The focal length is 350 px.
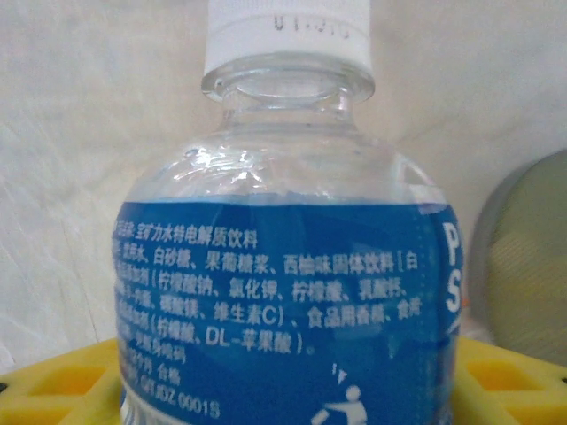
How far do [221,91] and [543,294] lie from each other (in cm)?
20.1

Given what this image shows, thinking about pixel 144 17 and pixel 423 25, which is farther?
pixel 423 25

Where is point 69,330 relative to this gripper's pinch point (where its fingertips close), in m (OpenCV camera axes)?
(-0.112, 0.027, 0.090)

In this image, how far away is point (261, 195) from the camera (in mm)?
59

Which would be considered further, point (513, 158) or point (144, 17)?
point (513, 158)

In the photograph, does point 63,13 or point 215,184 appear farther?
point 63,13

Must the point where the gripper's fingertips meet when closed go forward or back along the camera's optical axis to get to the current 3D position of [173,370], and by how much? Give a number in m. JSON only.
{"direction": "back", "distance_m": 0.038}

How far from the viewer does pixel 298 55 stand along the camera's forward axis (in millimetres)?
76

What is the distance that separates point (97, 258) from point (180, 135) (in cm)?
8.5

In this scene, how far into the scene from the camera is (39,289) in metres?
0.183

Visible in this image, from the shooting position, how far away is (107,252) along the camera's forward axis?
0.632 feet

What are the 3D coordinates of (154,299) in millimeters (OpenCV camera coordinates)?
(-21, 14, 58)

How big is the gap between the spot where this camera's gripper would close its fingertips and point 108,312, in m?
0.134

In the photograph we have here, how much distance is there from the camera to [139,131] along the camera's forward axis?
0.207 metres

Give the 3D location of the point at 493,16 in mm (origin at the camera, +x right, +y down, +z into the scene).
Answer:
(174, -160, 279)

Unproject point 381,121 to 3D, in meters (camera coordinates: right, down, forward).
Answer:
(0.072, -0.064, 0.242)

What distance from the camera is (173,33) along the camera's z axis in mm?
220

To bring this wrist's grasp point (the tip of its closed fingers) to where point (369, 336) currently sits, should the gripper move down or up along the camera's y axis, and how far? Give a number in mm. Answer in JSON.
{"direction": "up", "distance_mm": 16}

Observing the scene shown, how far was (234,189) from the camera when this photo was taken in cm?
6.1

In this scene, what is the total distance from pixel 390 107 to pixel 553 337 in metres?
0.168

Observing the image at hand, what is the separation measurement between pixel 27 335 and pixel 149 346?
0.167m

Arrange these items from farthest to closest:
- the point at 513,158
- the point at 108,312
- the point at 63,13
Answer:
the point at 513,158 > the point at 63,13 > the point at 108,312

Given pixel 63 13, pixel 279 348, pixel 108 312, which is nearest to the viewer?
pixel 279 348

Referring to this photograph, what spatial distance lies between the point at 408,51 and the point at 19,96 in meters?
0.257

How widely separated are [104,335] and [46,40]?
0.572 ft

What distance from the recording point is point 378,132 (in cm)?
24.0

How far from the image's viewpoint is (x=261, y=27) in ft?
0.249
